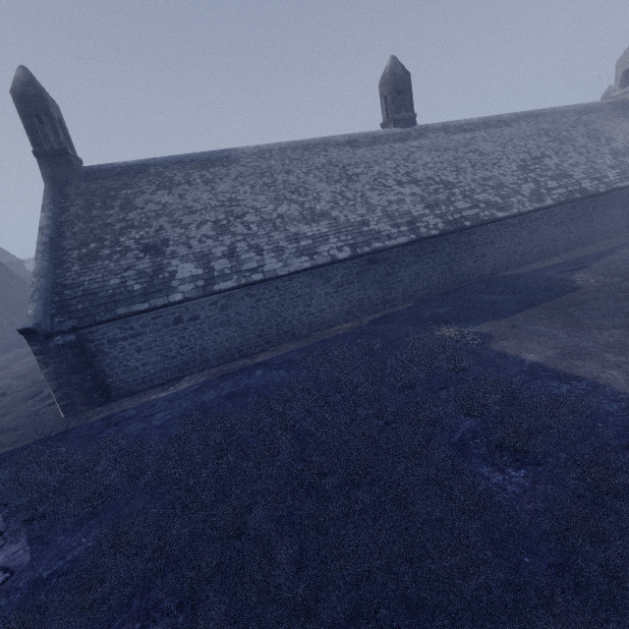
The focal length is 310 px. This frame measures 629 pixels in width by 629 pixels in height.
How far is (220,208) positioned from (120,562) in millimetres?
12739

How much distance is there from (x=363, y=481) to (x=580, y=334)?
26.7 ft

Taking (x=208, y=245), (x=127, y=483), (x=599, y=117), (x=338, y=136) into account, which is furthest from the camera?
(x=599, y=117)

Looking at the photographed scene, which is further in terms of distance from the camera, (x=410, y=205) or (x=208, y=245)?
(x=410, y=205)

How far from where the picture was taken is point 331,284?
44.2ft

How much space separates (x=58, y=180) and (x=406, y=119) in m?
19.3

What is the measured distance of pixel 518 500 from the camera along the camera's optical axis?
4750 mm

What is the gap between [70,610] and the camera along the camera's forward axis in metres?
4.28

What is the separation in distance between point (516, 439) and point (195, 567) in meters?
5.57

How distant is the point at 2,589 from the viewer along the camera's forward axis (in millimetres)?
5059

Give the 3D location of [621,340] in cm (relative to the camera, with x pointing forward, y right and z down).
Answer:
(832, 813, 69)

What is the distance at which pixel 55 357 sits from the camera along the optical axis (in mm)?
10164

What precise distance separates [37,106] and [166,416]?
14.5m

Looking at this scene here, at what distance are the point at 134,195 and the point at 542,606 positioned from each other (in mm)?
17230

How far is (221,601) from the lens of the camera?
3941mm

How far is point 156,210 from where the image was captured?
13695 millimetres

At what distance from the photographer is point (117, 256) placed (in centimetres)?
1214

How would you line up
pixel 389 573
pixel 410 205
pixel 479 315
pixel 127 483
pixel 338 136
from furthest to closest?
pixel 338 136
pixel 410 205
pixel 479 315
pixel 127 483
pixel 389 573

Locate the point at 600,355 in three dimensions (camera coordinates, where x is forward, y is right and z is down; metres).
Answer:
(7.89, 7.16, 1.02)

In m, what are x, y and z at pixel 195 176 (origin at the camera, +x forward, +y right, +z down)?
(15.31, -5.81, -6.72)

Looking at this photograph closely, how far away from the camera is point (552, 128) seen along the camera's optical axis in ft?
73.0

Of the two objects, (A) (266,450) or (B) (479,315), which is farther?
(B) (479,315)

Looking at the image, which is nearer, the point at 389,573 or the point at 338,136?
the point at 389,573
